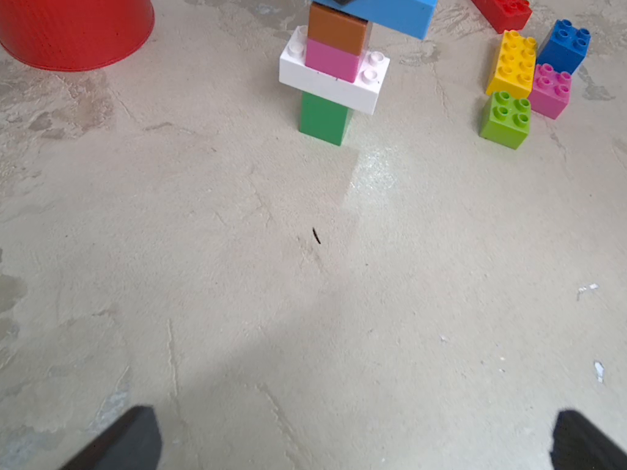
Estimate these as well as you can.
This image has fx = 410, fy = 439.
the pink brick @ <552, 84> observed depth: 14 inches
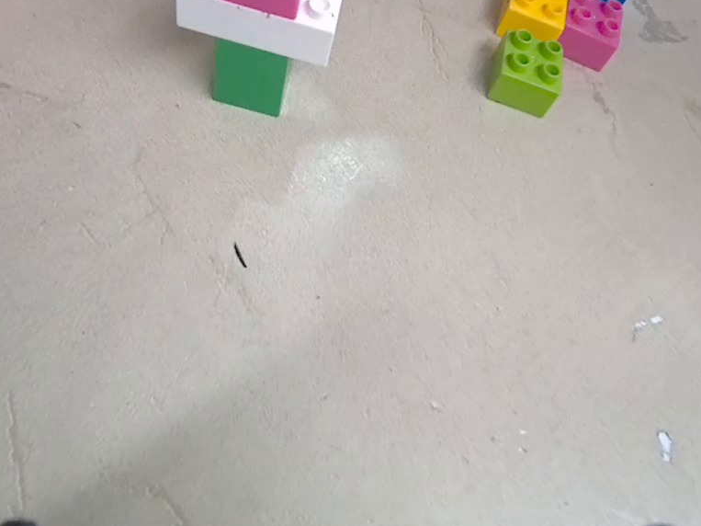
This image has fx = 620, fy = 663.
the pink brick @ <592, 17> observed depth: 13 inches
